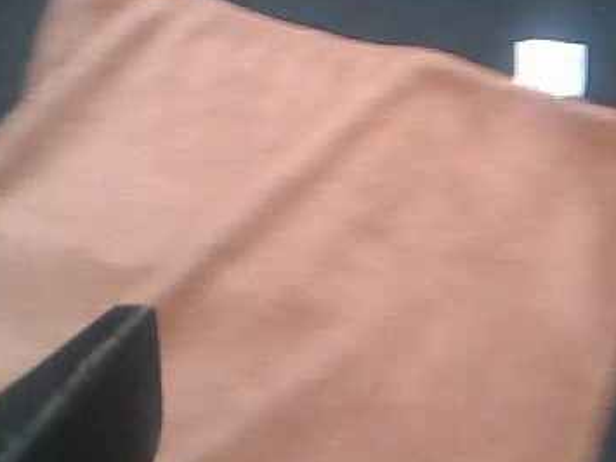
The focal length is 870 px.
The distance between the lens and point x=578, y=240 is 39 centimeters.
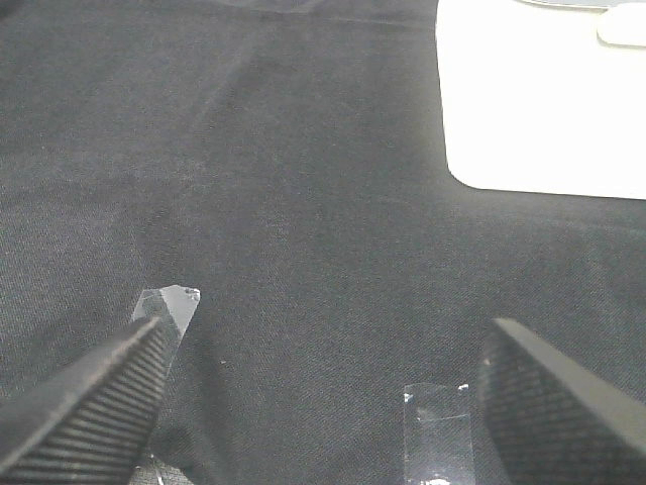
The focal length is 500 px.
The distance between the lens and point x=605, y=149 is 52 centimeters.
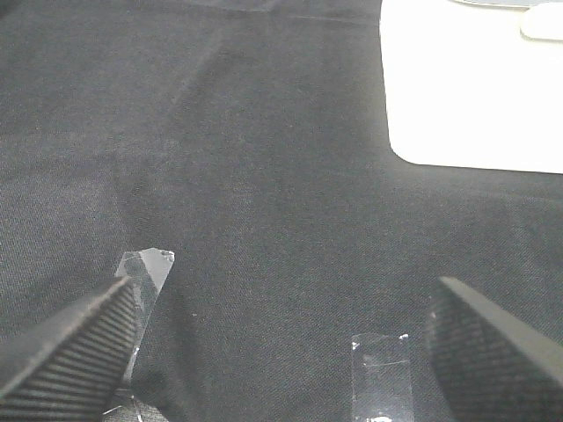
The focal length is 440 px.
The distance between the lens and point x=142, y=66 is 61 centimeters.
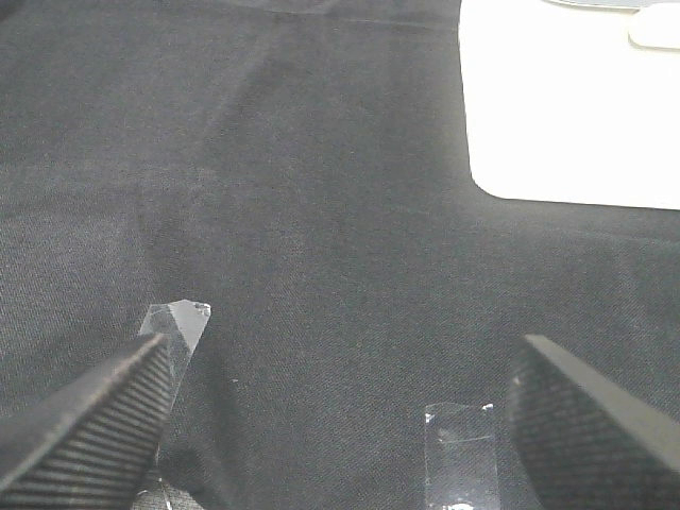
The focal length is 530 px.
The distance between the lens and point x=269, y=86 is 60 centimeters.
